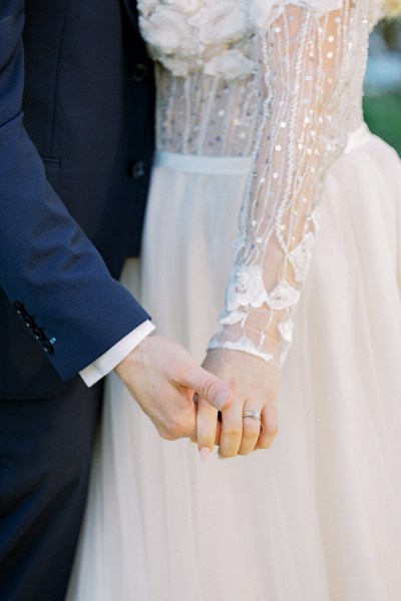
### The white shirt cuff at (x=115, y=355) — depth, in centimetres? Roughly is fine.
134 cm

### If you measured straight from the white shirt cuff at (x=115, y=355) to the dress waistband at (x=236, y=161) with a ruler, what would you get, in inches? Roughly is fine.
13 in

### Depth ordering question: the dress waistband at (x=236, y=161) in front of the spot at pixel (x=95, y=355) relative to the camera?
no

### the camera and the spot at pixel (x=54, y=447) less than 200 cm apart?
yes

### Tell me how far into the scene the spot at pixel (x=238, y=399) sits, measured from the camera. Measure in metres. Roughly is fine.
1.33 m

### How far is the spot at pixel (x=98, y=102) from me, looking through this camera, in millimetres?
1499 mm

